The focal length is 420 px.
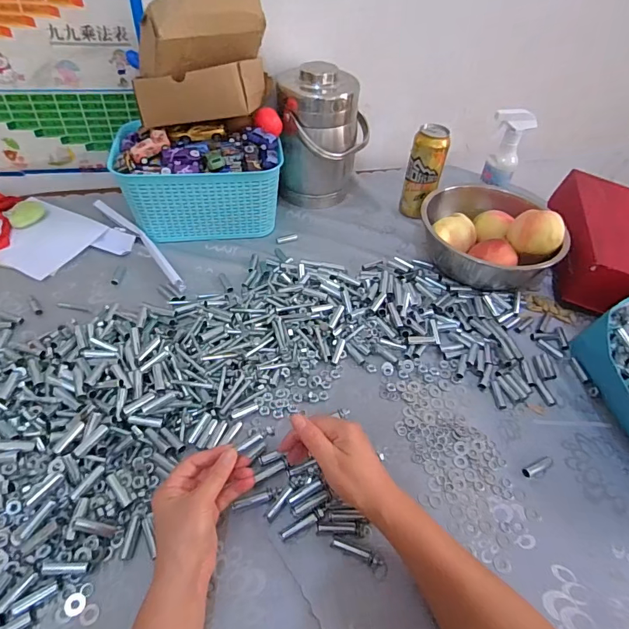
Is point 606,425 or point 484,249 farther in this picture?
point 484,249

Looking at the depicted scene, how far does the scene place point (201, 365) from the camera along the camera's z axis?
1.764ft

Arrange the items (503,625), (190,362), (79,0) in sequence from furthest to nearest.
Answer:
(79,0), (190,362), (503,625)

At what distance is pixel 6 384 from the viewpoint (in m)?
0.504

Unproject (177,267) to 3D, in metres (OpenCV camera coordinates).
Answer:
(-0.231, -0.079, 0.703)

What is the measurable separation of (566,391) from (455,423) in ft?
0.584

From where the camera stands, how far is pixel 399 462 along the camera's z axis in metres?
0.495

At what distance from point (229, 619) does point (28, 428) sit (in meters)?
0.298

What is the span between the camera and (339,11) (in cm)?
76.4

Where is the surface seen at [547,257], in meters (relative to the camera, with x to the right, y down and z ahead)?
(0.373, -0.092, 0.666)

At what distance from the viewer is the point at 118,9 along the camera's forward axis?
67.1 centimetres

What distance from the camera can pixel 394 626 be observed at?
38.6 centimetres

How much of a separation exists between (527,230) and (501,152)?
0.850 feet

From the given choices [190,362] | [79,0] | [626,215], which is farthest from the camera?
[626,215]

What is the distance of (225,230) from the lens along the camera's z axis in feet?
2.464

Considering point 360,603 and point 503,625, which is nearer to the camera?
point 503,625

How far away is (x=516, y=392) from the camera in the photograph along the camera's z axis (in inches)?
22.21

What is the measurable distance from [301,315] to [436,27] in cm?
69.2

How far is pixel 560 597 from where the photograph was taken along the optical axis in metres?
0.411

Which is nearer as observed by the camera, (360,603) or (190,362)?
(360,603)

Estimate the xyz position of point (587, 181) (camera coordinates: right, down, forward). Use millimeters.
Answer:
(501, -243, 762)

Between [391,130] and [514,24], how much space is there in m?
0.339

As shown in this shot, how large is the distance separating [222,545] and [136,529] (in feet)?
0.295
